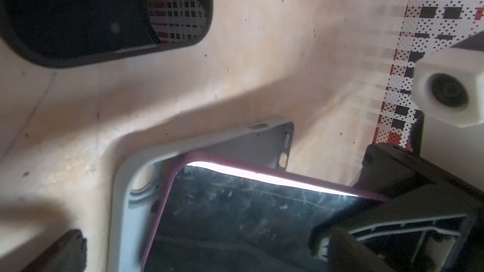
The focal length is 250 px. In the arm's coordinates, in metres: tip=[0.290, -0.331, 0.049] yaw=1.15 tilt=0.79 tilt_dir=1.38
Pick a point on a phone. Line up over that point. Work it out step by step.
Phone: at (249, 229)
Going straight down, the gripper lands at: (159, 208)
Error right in the image ≈ 0.038 m
Error up in the image ≈ -0.020 m
Image right, in the arm's axes = (cos(yaw), sin(yaw)) = (cos(1.15), sin(1.15)) = (0.408, 0.913)
Image up, in the arm's axes = (-sin(yaw), cos(yaw)) = (-0.913, 0.408)
Move = error right × image right + error up × image up = 0.038 × (0.408, 0.913) + (-0.020) × (-0.913, 0.408) = (0.034, 0.027) m
Target = tip + move = (0.290, -0.331) + (0.034, 0.027) = (0.324, -0.304) m
Distance to move = √(0.034² + 0.027²) = 0.043 m
Lined up before moving (within 0.02 m)? 0.043 ≥ 0.02, so no
